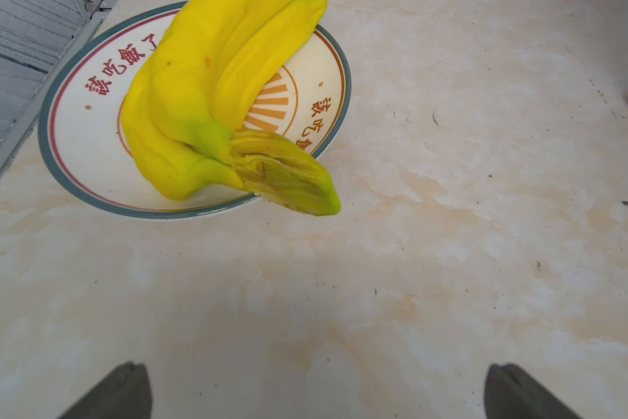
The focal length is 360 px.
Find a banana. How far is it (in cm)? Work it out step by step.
Position in the image: (280, 38)
Edge pixels: (248, 39), (281, 65)
Size in pixels = √((281 - 248)² + (65 - 39)²) = 42 px
Real size ≈ 2.9 cm
Distance from the camera = focal length × real size / size in pixels = 360 × 2.9 / 42 = 24.9 cm
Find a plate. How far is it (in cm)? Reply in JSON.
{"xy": [298, 108], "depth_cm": 24.7}
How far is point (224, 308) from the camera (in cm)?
18.0
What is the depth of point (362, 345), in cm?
17.0
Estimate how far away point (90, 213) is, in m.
0.212
